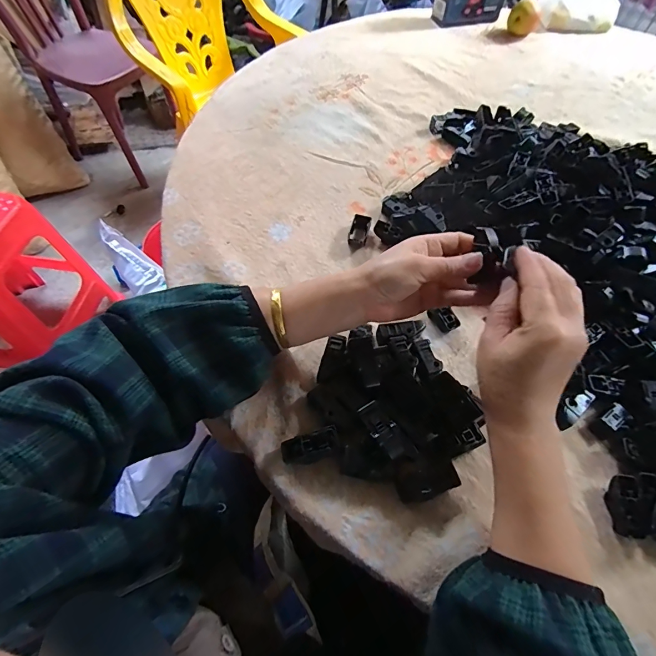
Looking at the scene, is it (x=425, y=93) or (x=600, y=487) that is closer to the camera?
(x=600, y=487)

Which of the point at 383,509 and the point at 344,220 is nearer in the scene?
the point at 383,509

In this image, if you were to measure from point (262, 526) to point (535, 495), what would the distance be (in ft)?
1.375

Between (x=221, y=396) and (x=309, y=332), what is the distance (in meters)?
0.093

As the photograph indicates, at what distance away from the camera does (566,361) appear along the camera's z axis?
25.1cm

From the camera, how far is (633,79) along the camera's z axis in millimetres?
733

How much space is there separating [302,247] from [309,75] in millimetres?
425

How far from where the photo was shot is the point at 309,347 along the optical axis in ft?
1.294

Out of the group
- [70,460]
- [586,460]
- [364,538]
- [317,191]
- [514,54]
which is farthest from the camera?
[514,54]

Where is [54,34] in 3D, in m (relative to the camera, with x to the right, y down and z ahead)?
(-1.274, -1.364, 1.766)

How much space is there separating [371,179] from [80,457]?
467mm

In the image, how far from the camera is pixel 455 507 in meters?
0.316

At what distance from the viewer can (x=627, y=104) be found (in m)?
0.681

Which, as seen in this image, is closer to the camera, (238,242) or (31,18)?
(238,242)

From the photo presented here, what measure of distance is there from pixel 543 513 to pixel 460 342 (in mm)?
186

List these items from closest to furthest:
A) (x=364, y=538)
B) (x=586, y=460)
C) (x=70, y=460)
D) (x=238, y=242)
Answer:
(x=70, y=460)
(x=364, y=538)
(x=586, y=460)
(x=238, y=242)

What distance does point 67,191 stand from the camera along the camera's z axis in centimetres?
170.9

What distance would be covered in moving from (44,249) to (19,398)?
5.444 ft

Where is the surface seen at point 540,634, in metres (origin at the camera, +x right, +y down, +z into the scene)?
(0.119, 0.172, 0.213)

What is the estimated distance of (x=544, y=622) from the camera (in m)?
0.216

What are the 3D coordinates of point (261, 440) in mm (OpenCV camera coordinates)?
(-59, 100, 338)

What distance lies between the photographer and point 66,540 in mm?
224

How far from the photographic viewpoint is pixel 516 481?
260mm
